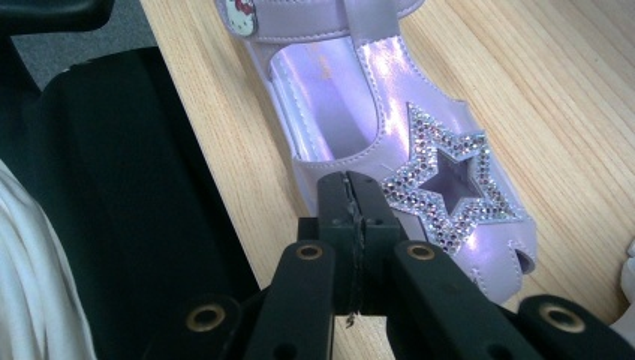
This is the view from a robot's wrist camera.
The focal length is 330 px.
the lilac star sandal located at (388, 128) camera depth:
4.1 inches.
the point at (134, 39) camera depth:
34.1 inches.
the point at (144, 50) camera depth:
10.4 inches.
the point at (107, 344) camera depth:
6.8 inches.
